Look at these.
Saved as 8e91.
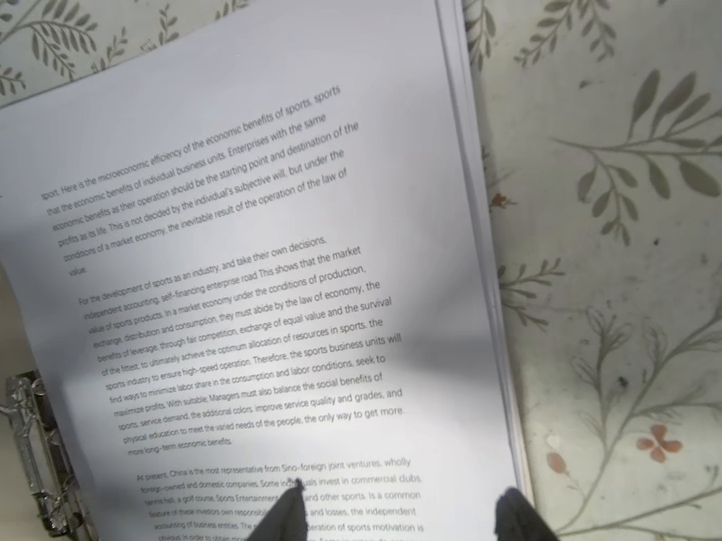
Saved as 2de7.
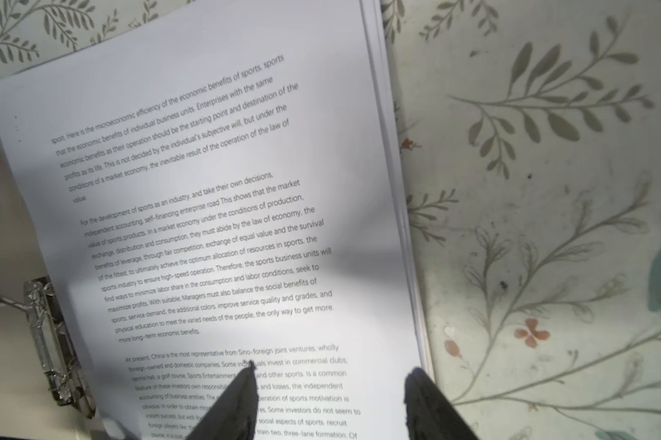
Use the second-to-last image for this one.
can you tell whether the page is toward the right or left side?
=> Left.
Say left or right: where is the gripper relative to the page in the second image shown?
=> Right.
